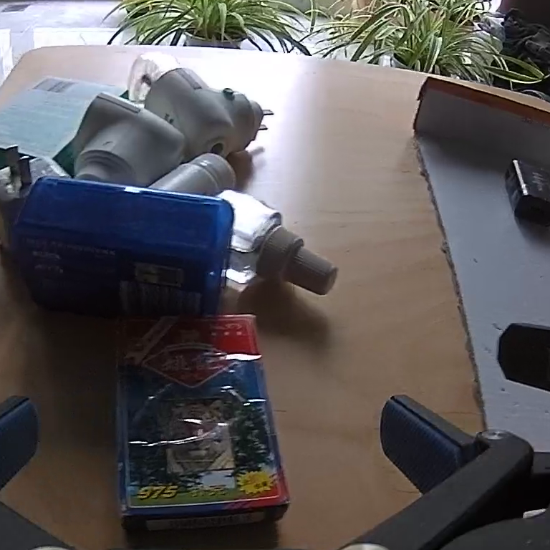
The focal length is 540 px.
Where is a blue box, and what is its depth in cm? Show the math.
Location: (95, 247)
Endpoints: (11, 237), (226, 265)
Span in the image = sqrt((226 - 11)^2 + (265 - 237)^2) = 217 px
Real span ≈ 8.9 cm
Distance from the camera = focal length * real span / span in the image = 540 * 8.9 / 217 = 22.1 cm
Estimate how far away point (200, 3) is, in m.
1.123
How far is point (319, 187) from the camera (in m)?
0.332
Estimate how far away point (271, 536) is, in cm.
18.1
